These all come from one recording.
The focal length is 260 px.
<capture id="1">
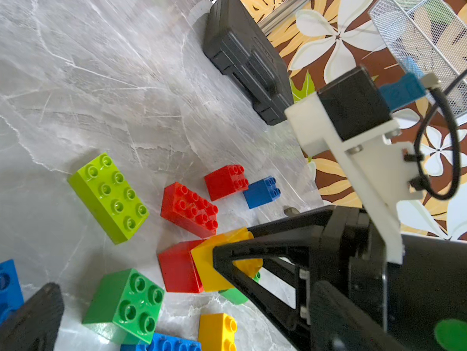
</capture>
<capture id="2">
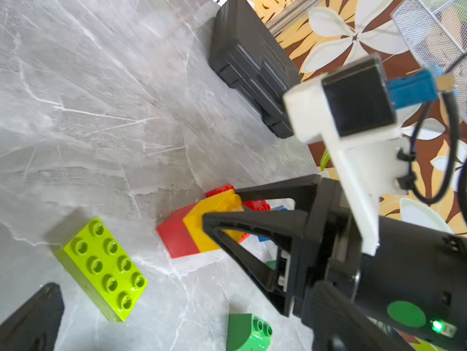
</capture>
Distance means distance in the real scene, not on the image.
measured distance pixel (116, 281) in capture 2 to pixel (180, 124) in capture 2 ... 20 centimeters.
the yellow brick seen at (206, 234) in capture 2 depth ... 21 centimeters.
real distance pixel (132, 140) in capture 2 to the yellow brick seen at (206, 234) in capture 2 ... 12 centimeters.
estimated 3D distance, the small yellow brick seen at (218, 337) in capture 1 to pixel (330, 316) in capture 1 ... 17 centimeters.
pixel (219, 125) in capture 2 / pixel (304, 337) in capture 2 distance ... 29 centimeters.
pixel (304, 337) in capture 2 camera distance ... 39 centimeters.
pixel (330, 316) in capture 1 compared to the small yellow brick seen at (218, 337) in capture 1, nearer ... Pixel (330, 316) in capture 1.
